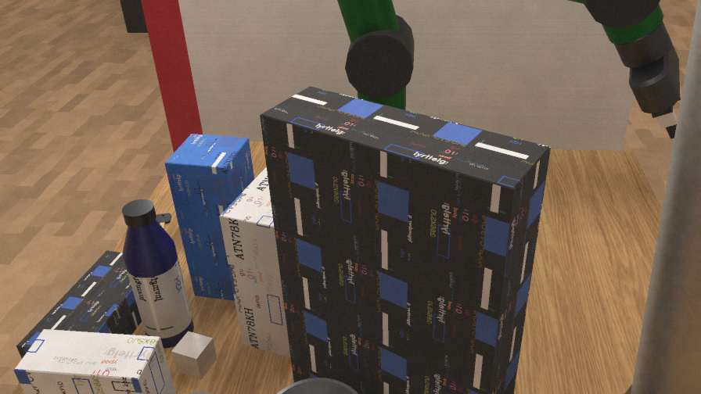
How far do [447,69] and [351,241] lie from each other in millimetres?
665

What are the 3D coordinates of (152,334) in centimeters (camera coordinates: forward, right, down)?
(68.3, -21.0, 14.6)

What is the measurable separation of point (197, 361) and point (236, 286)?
8.4 centimetres

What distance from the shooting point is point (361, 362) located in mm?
535

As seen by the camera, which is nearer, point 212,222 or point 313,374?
point 313,374

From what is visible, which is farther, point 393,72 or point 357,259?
point 393,72

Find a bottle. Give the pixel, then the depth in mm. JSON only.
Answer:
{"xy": [155, 274], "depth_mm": 639}

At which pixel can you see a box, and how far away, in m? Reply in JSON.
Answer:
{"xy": [201, 202], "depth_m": 0.679}

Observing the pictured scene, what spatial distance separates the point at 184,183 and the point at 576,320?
44.8 centimetres

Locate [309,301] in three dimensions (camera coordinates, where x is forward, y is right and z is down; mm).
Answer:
(536, -34, 87)

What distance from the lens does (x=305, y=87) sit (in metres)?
1.11

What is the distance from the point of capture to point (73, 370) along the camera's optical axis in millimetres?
429

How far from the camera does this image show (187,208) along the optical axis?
0.69 m

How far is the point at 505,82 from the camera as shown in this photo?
1.06 meters

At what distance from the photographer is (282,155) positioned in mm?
467

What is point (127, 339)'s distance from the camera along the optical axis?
0.45 m

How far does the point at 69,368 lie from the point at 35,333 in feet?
0.84

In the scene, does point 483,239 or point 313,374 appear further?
point 313,374

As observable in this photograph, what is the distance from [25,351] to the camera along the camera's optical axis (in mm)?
637

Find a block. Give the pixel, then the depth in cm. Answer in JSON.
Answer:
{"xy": [194, 355], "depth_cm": 64.1}
